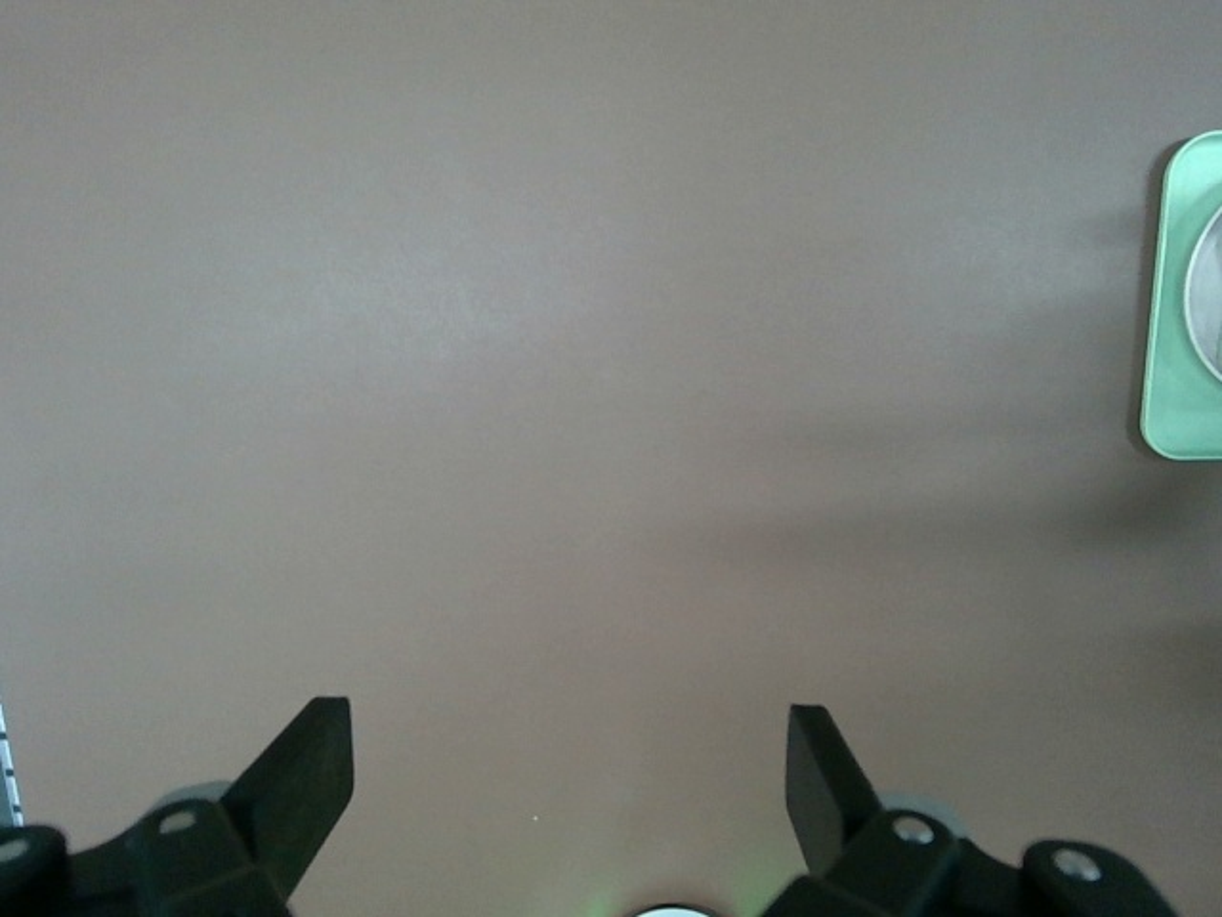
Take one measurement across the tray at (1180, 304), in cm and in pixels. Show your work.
Actual span ≈ 25.7 cm
Edge pixels: (1179, 148), (1179, 461)
Apparent span = 461 − 148 = 313 px
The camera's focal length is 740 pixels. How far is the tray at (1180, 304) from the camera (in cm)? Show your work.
Depth = focal length × actual span ÷ apparent span = 740 × 25.7 ÷ 313 = 60.8 cm
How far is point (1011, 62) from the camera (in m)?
0.595
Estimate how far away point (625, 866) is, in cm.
71.0
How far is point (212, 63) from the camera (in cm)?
62.0
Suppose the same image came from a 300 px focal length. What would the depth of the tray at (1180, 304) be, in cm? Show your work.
Depth = focal length × actual span ÷ apparent span = 300 × 25.7 ÷ 313 = 24.6 cm
